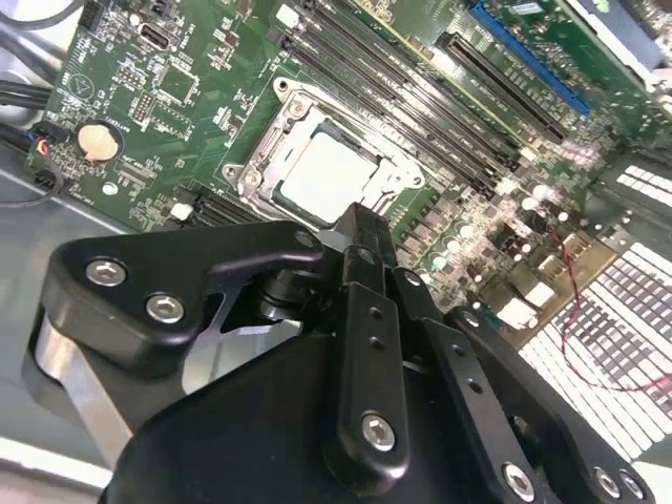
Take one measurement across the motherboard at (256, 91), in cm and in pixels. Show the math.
Physical size ≈ 30.7 cm
Opposite edges: (71, 44), (595, 178)
Apparent size = √((595 - 71)² + (178 - 44)²) = 541 px
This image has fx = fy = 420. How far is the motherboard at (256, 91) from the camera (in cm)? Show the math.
Depth = focal length · physical size / apparent size = 420 · 30.7 / 541 = 23.8 cm
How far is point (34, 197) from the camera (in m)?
0.23
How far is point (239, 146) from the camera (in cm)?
23.5
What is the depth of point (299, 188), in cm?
24.0
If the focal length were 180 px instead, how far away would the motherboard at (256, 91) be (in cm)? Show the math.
Depth = focal length · physical size / apparent size = 180 · 30.7 / 541 = 10.2 cm
